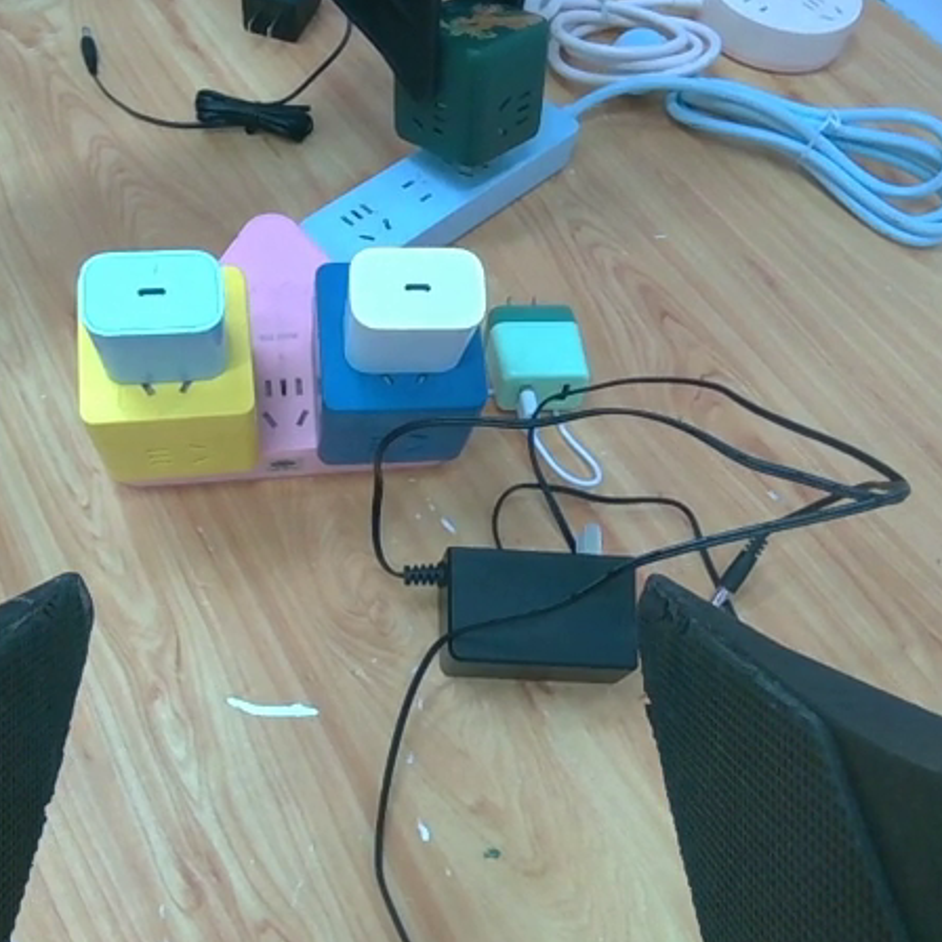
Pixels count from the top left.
Keeping the yellow cube at column 173, row 429 where it is, which way must the blue cube at column 371, row 406 be moved to reach it, right or left?
Left
Moving the yellow cube at column 173, row 429 toward the plug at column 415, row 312: is that a move to the left or to the right in this view?
Right
